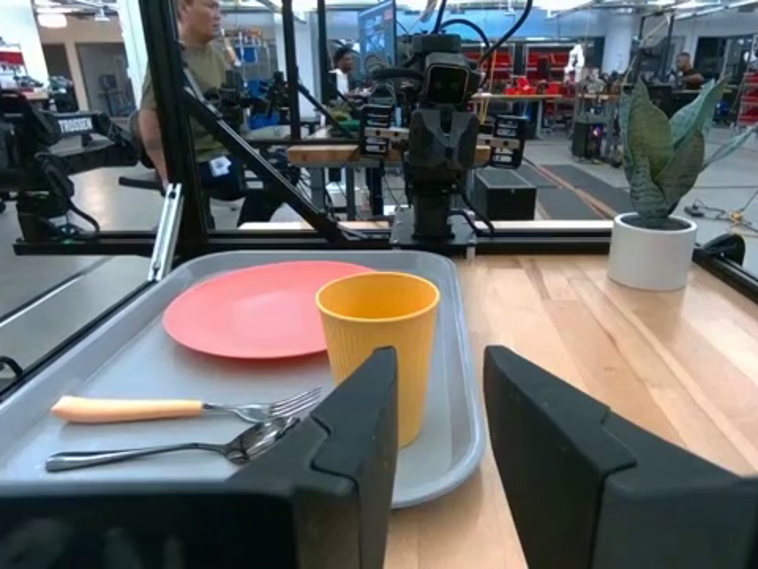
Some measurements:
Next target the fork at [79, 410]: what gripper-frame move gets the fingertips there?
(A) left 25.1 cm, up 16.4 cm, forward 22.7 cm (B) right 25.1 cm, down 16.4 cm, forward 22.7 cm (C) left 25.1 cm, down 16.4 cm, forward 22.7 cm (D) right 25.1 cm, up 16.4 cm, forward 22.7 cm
C

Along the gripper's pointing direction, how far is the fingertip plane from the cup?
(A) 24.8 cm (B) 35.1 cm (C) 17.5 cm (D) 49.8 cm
A

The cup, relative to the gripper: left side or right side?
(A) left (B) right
A

